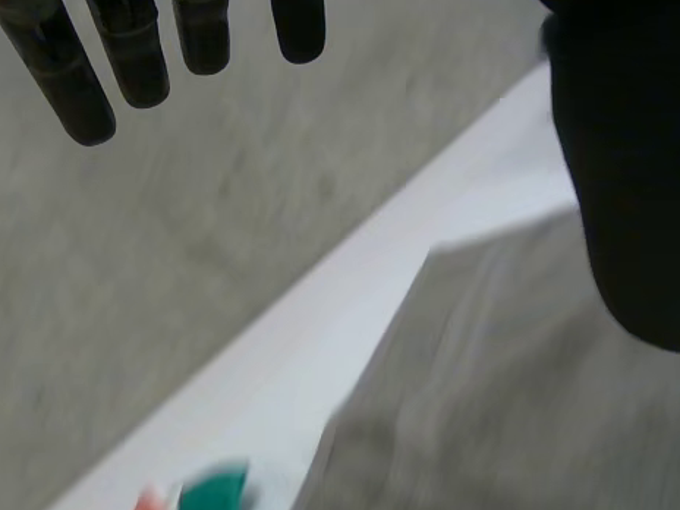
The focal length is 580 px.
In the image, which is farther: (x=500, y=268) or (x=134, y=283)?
(x=134, y=283)

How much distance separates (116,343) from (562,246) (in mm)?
478

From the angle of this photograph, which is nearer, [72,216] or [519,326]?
[519,326]

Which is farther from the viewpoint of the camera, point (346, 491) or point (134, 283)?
point (134, 283)

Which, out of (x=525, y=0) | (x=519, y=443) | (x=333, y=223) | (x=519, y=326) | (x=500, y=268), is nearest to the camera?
(x=519, y=443)

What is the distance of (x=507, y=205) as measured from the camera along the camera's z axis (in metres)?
0.538

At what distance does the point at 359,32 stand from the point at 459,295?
0.486 metres

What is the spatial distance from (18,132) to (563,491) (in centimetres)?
60.1

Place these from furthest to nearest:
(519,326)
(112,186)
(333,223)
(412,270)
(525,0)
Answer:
1. (525,0)
2. (333,223)
3. (112,186)
4. (412,270)
5. (519,326)

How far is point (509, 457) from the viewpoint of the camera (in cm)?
28.0

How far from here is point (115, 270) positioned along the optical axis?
0.637 m

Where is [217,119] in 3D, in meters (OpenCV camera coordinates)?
(-0.149, -0.165, 0.696)

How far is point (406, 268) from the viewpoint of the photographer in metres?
0.558

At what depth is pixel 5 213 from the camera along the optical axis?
58.4 centimetres

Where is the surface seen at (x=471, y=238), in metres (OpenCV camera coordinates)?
(0.117, -0.015, 0.525)

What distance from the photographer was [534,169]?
57.4cm

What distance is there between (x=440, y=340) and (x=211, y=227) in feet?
1.226

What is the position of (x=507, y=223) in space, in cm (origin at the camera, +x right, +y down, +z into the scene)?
(14.4, -2.7, 50.4)

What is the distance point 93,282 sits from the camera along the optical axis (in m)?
0.625

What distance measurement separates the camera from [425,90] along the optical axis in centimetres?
84.6

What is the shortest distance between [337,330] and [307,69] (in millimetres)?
386

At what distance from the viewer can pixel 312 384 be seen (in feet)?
1.538

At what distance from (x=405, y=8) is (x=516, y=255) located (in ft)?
1.720
